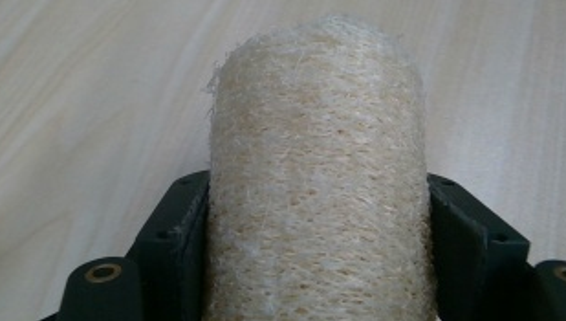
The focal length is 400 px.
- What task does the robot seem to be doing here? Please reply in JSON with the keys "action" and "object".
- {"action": "gripping", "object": "beige fibrous roll"}
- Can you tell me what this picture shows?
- A rough, beige, fibrous cylinder sits between two black gripper fingers, with a pale wood-grain surface behind it.
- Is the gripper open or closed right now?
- It is partly open, with its fingers on either side of an object.
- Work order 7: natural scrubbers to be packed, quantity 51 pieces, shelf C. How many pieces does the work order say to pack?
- 51 pieces
- Estimate the camera's range to the spot at pixel (x=484, y=59). No need to be exact.
- Roughly 16cm from the viewpoint.
- Distance between the spot at pixel (x=19, y=307) and the beige loofah roll at (x=317, y=222) please
No need to be exact.
- Around 11cm, point to point.
